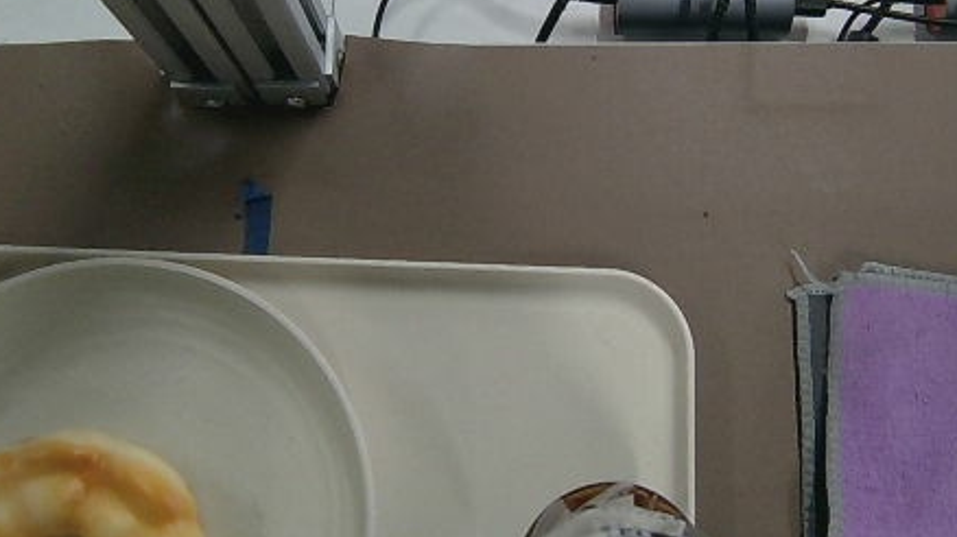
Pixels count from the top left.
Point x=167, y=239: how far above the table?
It's 0.0 inches up.
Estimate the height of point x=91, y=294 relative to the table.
Its height is 0.8 inches.
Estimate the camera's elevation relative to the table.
It's 16.0 inches up.
